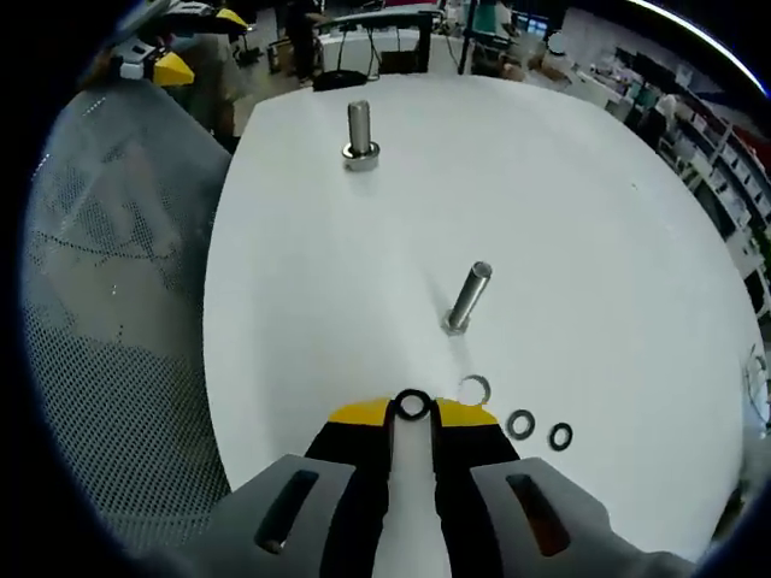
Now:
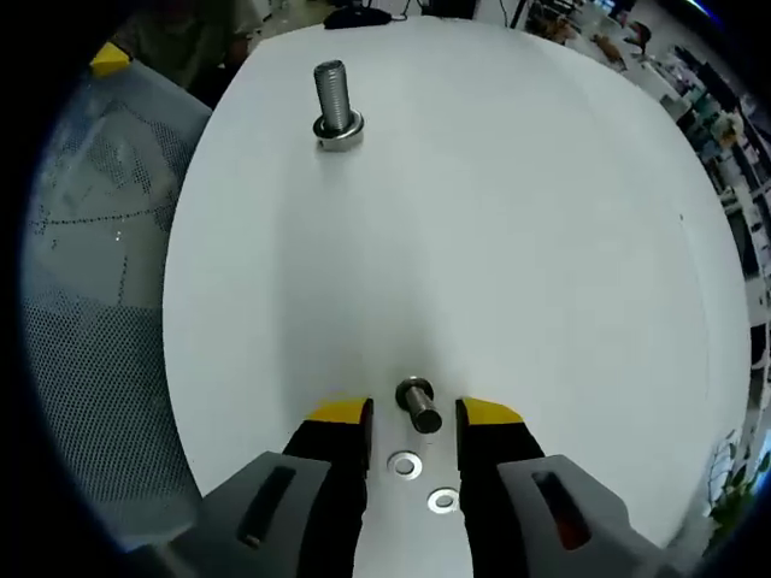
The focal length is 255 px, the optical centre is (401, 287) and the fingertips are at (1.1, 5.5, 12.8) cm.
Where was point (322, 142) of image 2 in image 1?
[349, 164]
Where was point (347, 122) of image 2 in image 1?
[368, 148]
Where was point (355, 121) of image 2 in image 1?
[374, 148]
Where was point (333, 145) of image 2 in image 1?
[360, 165]
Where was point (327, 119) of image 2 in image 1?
[353, 145]
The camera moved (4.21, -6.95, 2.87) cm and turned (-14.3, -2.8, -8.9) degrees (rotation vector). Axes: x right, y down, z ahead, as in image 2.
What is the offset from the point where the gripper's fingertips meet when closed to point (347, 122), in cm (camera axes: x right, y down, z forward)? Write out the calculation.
Match in image 1: (368, 148)
Lens distortion: large, but it has little effect on this depth
With the camera's turn undone = (368, 148) rotated by (14.3, 2.8, 8.9) degrees = (407, 48)
Disparity in y = 48 - 122 = -74 px
Pixels from centre = 48 - 287 = -239 px
Depth = (focal length * move down - pixels from centre * move ahead) / disparity = (255 * (-6.95) - (-239) * 2.87) / (-74) = (-1772.25 - (-685.93)) / (-74) = -1086.32 / (-74) = 14.7 cm
Right of the camera ~ -3.8 cm
Down from the camera ~ -11.5 cm
Offset = (right, down, depth) - fingertips = (-3.8, -11.5, 14.7) - (1.1, 5.5, 12.8) = (-4.9, -17.0, 1.9) cm
Would closing now pinch that exact spot? no
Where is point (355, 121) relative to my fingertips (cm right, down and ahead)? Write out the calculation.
Match in image 1: (374, 148)
Lens distortion: large, but it has little effect on this depth
With the camera's turn undone = (374, 148) rotated by (14.3, 2.8, 8.9) degrees = (414, 49)
Disparity in y = 49 - 121 = -72 px
Pixels from centre = 49 - 287 = -238 px
Depth = (focal length * move down - pixels from centre * move ahead) / disparity = (255 * (-6.95) - (-238) * 2.87) / (-72) = (-1772.25 - (-683.06)) / (-72) = -1089.19 / (-72) = 15.1 cm
Right of the camera ~ -3.3 cm
Down from the camera ~ -11.8 cm
Offset = (right, down, depth) - fingertips = (-3.3, -11.8, 15.1) - (1.1, 5.5, 12.8) = (-4.4, -17.3, 2.3) cm
Would closing now pinch that exact spot? no
